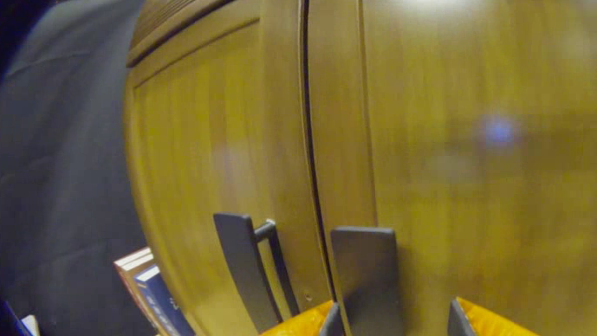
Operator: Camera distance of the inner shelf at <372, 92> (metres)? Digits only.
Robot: Not in view
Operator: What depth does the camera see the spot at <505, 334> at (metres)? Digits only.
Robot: 0.070
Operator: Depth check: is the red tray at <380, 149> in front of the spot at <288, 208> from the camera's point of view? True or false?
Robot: Red tray not visible
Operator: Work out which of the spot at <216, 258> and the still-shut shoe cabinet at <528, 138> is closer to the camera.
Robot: still-shut shoe cabinet at <528, 138>
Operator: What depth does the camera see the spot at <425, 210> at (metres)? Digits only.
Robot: 0.131
